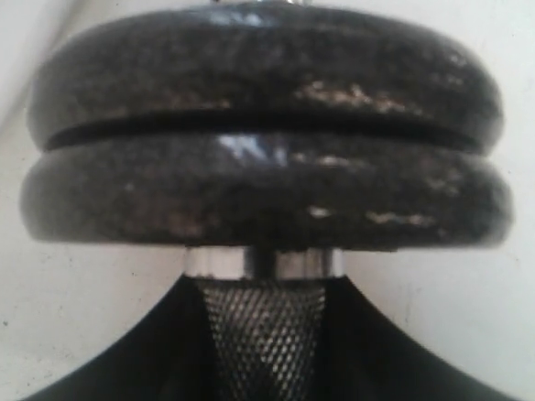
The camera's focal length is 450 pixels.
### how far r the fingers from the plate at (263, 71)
about 7.3 cm

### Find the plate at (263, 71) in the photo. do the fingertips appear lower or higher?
lower

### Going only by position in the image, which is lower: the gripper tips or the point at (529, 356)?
the point at (529, 356)

